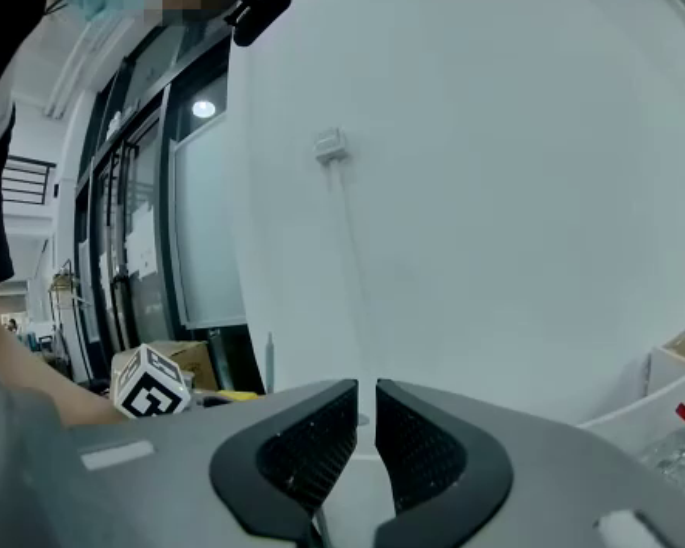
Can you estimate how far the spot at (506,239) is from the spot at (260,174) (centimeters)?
~71.1 centimeters

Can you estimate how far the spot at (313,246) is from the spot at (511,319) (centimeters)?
~53.9 centimeters

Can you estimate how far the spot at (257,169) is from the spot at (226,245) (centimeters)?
~62.5 centimeters

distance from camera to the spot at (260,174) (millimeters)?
~679 millimeters

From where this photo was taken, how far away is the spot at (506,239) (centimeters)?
~46.0 centimeters

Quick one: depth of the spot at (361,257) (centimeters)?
~58.7 centimeters

